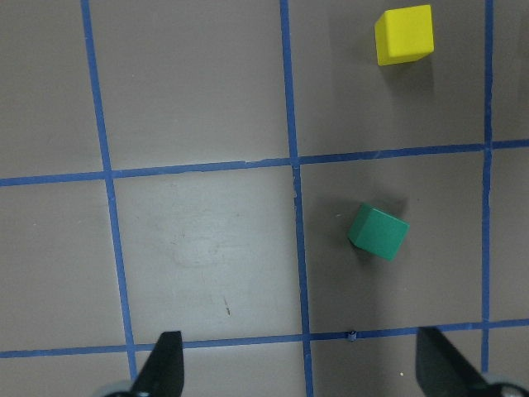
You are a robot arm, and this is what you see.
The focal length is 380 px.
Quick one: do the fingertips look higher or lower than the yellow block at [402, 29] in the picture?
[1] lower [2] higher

[1] lower

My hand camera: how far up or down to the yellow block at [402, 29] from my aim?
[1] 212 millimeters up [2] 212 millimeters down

[1] 212 millimeters up

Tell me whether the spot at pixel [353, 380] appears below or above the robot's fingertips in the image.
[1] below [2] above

[1] below

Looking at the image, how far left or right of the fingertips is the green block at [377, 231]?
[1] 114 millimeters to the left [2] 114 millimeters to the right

[2] 114 millimeters to the right

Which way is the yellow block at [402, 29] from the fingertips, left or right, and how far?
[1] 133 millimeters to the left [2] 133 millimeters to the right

[2] 133 millimeters to the right

